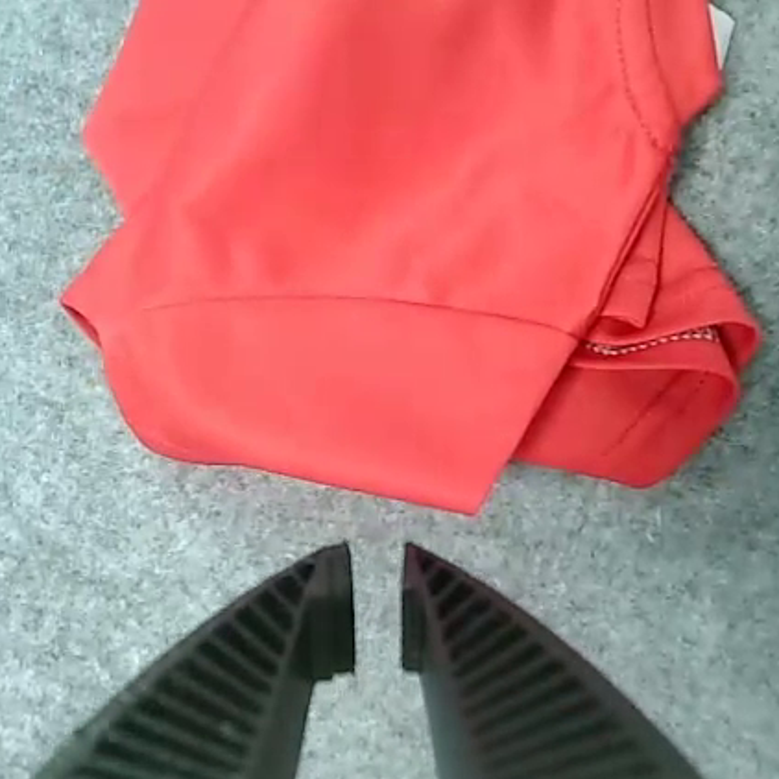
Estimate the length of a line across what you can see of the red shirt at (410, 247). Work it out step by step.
Actual size ≈ 17.0 cm
Edge pixels: (102, 247), (706, 247)
Apparent size = 706 - 102 = 604 px
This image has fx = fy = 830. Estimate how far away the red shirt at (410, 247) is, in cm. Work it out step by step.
Distance from the camera = focal length × actual size / apparent size = 830 × 17.0 / 604 = 23.4 cm
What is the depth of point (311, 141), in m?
0.216
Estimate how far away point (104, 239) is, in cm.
26.5
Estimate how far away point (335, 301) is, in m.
0.228
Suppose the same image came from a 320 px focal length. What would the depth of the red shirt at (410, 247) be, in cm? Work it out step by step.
Distance from the camera = focal length × actual size / apparent size = 320 × 17.0 / 604 = 9.0 cm
